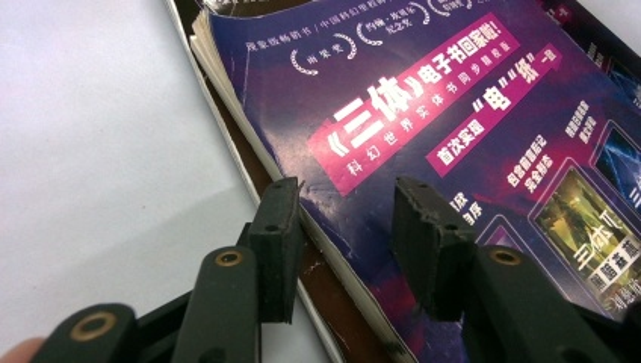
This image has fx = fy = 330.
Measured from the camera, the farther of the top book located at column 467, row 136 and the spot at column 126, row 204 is the top book located at column 467, row 136.
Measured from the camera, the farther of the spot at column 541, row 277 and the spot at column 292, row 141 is the spot at column 292, row 141.
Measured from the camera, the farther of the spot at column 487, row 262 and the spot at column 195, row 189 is the spot at column 195, row 189.
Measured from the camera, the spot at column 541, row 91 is 158 mm away.
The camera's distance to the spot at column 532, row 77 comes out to 161 mm.
